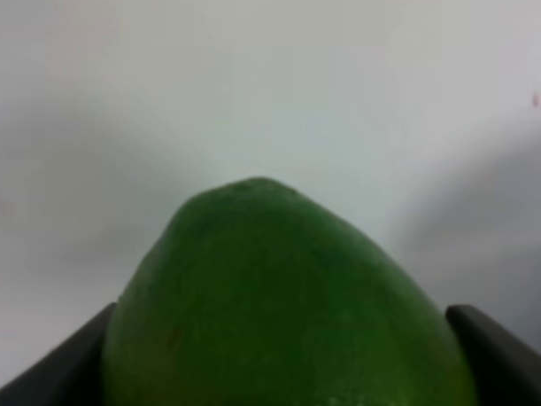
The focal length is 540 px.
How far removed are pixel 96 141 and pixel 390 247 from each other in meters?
0.128

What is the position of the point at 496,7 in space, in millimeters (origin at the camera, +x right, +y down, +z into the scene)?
(94, -81, 226)

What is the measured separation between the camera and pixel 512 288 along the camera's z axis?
229 mm

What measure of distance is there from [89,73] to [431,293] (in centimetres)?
16.7

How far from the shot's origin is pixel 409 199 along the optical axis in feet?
0.742

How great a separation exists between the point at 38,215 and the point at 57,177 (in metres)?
0.016

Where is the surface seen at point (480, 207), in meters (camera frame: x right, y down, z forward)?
(0.088, 0.002, 0.229)

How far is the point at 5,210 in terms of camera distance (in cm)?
21.2

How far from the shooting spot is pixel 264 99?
225 millimetres

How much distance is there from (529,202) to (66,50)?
0.200 meters

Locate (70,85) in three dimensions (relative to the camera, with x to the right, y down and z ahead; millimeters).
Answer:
(-80, -47, 217)

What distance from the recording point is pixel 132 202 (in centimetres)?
21.5

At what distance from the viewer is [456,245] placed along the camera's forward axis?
22.8 centimetres

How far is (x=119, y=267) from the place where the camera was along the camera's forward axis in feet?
0.688

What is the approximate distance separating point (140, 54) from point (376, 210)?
0.116m

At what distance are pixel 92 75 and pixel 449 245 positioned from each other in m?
0.163

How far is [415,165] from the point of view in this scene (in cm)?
22.7

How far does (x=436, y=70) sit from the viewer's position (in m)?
0.227
